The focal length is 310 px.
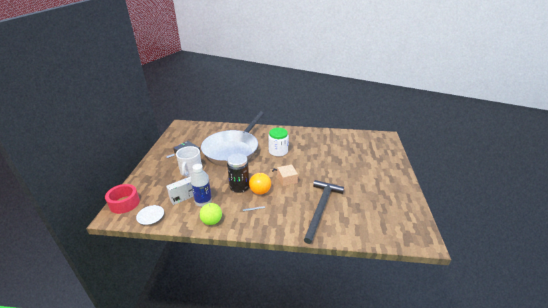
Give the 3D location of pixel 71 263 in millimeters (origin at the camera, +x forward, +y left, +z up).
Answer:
(1095, 717, -388)

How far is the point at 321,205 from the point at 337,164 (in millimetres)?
286

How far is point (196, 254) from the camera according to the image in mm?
1781

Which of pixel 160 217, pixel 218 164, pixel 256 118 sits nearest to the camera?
pixel 160 217

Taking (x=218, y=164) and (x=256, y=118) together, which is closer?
(x=218, y=164)

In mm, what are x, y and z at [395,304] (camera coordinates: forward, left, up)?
(1526, -607, -753)

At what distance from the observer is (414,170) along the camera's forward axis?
2.446m

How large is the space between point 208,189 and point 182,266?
89.1 cm

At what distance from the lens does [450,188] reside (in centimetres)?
225.5

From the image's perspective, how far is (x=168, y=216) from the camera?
3.381 feet

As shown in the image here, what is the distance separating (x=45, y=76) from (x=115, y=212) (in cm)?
46.9

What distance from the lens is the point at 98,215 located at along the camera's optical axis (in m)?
1.034

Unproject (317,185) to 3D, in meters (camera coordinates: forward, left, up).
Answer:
(1.132, -0.159, -0.116)

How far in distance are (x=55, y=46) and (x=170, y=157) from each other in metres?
0.546

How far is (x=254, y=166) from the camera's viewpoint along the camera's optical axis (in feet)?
4.142

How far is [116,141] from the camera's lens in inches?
51.32

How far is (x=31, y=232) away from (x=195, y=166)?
161.5cm

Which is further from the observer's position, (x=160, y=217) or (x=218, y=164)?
(x=218, y=164)

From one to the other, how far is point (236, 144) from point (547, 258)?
6.193 feet

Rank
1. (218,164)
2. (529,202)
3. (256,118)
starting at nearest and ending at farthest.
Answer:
(218,164) → (256,118) → (529,202)

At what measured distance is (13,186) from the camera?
2.293 metres

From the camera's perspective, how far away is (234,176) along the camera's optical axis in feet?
3.533
